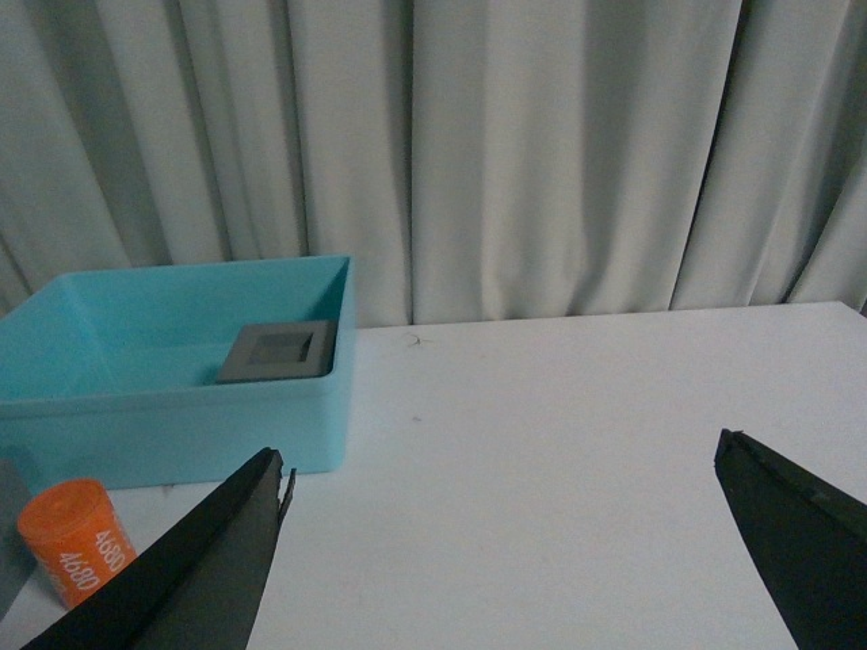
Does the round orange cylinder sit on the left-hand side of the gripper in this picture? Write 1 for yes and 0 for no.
1
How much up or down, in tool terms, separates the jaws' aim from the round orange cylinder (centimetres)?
19.2 cm down.
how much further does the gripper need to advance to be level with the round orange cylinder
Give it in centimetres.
14.1 cm.
